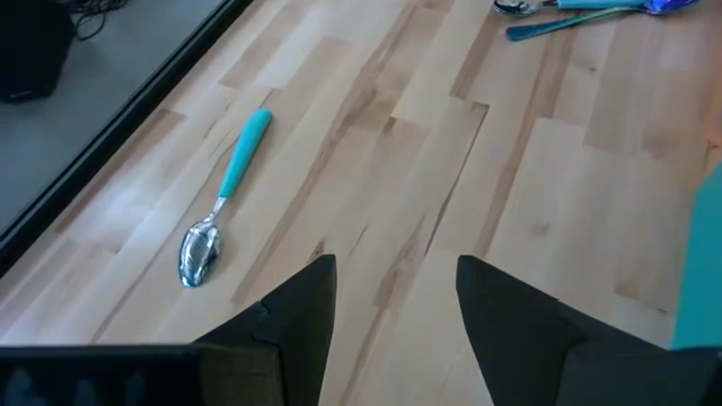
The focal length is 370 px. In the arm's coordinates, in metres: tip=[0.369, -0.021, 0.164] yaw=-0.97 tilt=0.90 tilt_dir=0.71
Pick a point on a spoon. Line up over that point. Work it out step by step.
Spoon: at (199, 253)
Spot straight below the gripper: (411, 359)
Offset right in the picture ≈ -0.177 m
Offset up in the picture ≈ 0.087 m
Picture right, in the arm's axes = (cos(yaw), sin(yaw)) = (cos(-0.97), sin(-0.97)) = (0.565, -0.825)
Picture up, in the arm's axes = (-sin(yaw), cos(yaw)) = (0.825, 0.565)
Move = offset right × picture right + offset up × picture up = -0.177 × (0.565, -0.825) + 0.087 × (0.825, 0.565) = (-0.028, 0.195) m
Target = tip + move = (0.369, -0.021) + (-0.028, 0.195) = (0.341, 0.174) m
Length of the move = √((-0.028)² + 0.195²) = 0.197 m
Lined up already (within 0.02 m)? 0.197 ≥ 0.02, so no
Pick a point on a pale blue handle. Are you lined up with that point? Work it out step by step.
Pale blue handle: at (252, 134)
Spot straight below the gripper: (411, 359)
Offset right in the picture ≈ -0.146 m
Offset up in the picture ≈ 0.210 m
Picture right, in the arm's axes = (cos(yaw), sin(yaw)) = (cos(-0.97), sin(-0.97)) = (0.565, -0.825)
Picture up, in the arm's axes = (-sin(yaw), cos(yaw)) = (0.825, 0.565)
Move = offset right × picture right + offset up × picture up = -0.146 × (0.565, -0.825) + 0.210 × (0.825, 0.565) = (0.091, 0.239) m
Target = tip + move = (0.369, -0.021) + (0.091, 0.239) = (0.460, 0.218) m
Length of the move = √(0.091² + 0.239²) = 0.256 m
Lined up (within 0.02 m)? 0.256 ≥ 0.02, so no
